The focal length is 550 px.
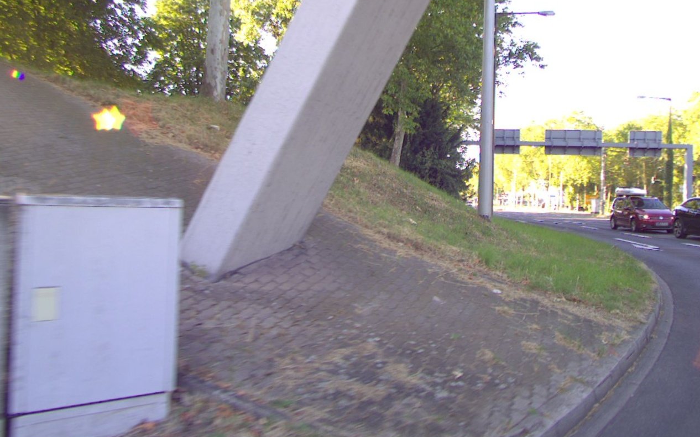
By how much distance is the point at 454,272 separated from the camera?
6.42 m

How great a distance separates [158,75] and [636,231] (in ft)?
120

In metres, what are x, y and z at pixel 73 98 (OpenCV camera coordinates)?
(-4.49, -1.88, 8.95)

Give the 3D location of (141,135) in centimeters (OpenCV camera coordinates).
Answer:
(-306, -118, 810)

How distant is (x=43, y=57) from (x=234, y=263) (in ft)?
82.6

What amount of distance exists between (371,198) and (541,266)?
3079mm

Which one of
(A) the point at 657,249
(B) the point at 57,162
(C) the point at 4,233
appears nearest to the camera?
(C) the point at 4,233

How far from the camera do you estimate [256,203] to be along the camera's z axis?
16.2 ft

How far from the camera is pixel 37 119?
24.6 ft

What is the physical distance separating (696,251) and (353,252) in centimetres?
1246

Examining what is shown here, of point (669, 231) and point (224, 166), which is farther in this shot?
point (669, 231)

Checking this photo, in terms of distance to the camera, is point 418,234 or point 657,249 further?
point 657,249

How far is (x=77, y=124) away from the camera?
7760 millimetres

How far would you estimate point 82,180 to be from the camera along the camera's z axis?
615 centimetres

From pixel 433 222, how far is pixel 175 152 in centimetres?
455

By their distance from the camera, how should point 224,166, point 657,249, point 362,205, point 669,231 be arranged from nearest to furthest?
point 224,166 → point 362,205 → point 657,249 → point 669,231

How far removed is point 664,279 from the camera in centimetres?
975

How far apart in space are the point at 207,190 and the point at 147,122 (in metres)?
4.40

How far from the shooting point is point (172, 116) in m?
9.19

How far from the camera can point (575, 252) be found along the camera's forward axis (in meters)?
11.4

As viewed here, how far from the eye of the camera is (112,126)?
8.11 meters

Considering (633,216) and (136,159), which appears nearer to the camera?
(136,159)

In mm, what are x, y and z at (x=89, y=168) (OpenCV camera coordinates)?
(-3056, -567, 6483)
